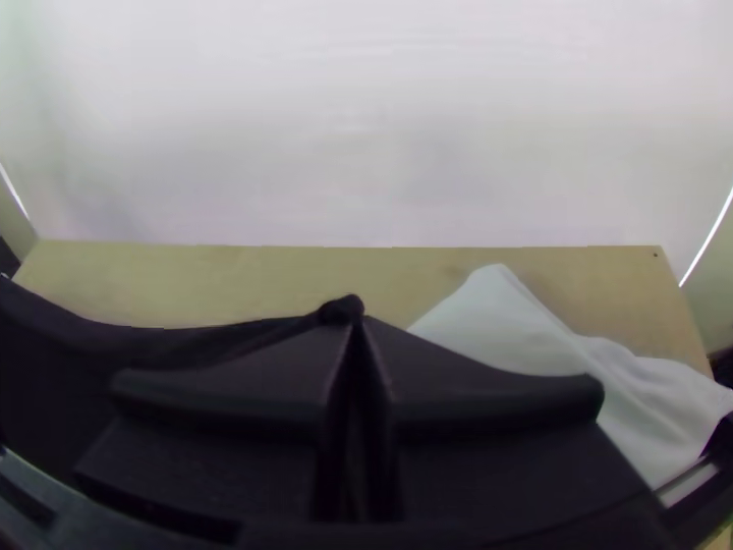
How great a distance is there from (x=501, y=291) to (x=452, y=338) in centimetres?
6.2

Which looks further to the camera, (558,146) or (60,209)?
(60,209)

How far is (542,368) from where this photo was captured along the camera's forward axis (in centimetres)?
22.1

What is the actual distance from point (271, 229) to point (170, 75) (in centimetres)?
31.4

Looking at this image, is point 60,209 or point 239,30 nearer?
point 239,30

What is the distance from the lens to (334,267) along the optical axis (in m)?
0.421

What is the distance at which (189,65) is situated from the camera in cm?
37.7

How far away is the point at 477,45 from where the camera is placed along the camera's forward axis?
12.94 inches

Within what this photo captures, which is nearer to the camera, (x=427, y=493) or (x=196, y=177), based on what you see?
(x=427, y=493)

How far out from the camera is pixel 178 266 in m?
0.449

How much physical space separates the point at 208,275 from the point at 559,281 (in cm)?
43.8

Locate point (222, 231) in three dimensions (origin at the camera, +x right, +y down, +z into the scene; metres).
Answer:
(-0.271, -0.077, 0.616)

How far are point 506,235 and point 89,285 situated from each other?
694 millimetres

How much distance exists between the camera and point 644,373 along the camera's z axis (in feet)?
0.647

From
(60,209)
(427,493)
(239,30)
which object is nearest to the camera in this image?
(427,493)

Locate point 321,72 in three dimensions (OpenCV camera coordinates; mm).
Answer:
(-56, -249, 380)

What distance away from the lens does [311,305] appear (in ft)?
1.273

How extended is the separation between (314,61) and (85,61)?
420 millimetres

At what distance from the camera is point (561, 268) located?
14.72 inches

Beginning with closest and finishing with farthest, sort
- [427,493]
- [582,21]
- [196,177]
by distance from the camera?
[427,493] → [582,21] → [196,177]

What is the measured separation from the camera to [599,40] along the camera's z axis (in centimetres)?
28.4

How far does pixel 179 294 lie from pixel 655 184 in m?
0.740

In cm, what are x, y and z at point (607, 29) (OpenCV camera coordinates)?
(30.1, -28.7, 26.9)
